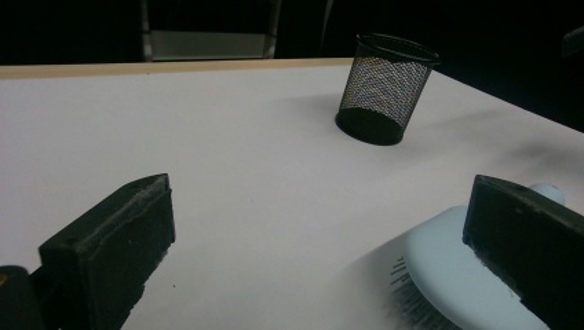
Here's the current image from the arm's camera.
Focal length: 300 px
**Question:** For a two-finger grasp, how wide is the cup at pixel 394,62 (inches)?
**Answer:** Best guess: 3.0 in.

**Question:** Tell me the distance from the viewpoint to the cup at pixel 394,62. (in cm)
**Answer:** Depth: 28.2 cm.

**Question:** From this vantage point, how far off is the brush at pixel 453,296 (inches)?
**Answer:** 5.4 in or so.

